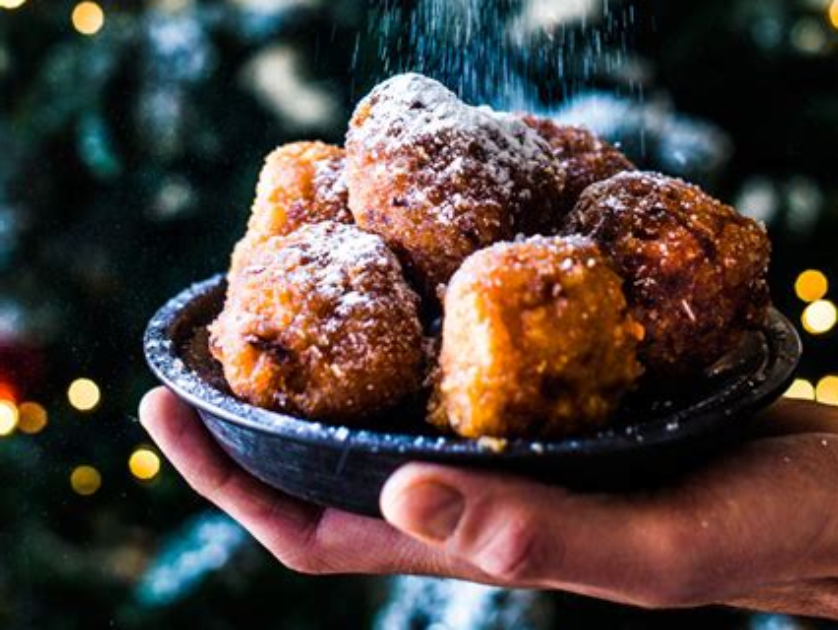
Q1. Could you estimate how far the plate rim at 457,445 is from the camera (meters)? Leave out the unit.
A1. 0.51

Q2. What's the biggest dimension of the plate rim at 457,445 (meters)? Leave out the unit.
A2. 0.17

